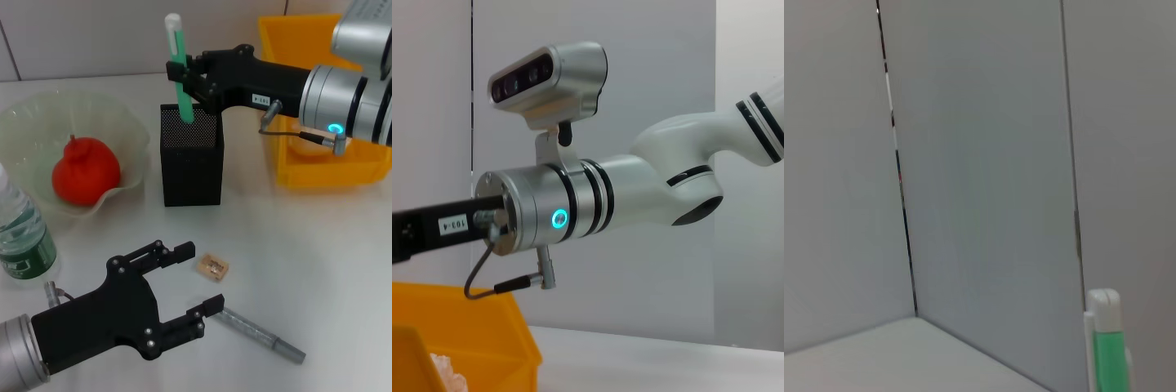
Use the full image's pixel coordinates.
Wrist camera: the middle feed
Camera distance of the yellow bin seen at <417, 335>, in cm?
about 34.5 cm
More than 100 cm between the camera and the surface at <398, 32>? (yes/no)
no
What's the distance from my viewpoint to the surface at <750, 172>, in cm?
about 241.2 cm
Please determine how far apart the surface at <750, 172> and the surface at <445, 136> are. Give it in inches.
about 75.1 in
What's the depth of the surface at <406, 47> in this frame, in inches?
about 27.3 in
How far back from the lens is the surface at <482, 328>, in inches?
about 18.9 in
